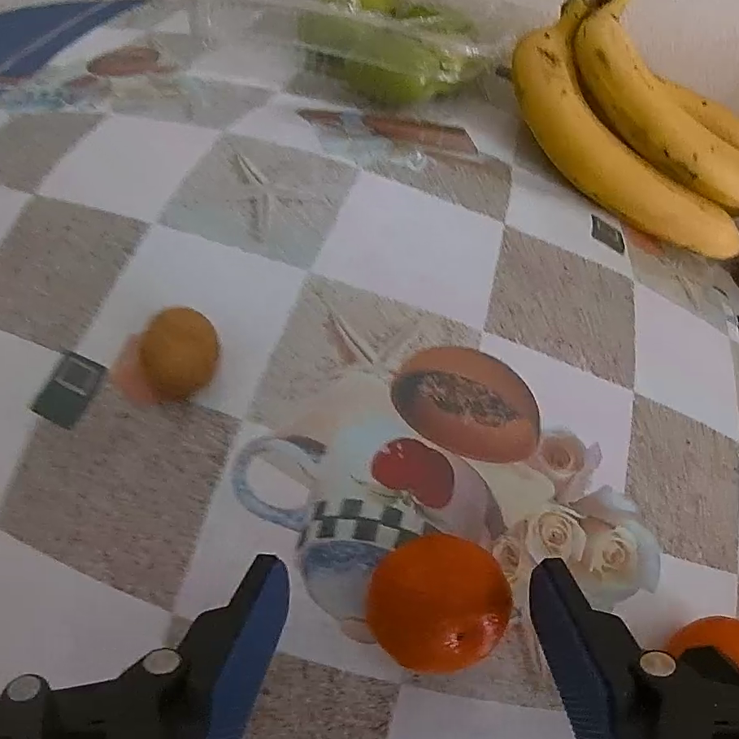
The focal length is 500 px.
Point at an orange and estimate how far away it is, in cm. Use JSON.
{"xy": [438, 610], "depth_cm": 11.1}
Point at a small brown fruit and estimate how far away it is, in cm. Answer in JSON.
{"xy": [176, 346], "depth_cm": 12.8}
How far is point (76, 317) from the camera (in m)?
0.144
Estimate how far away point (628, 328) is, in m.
0.200
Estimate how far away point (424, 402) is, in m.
0.164
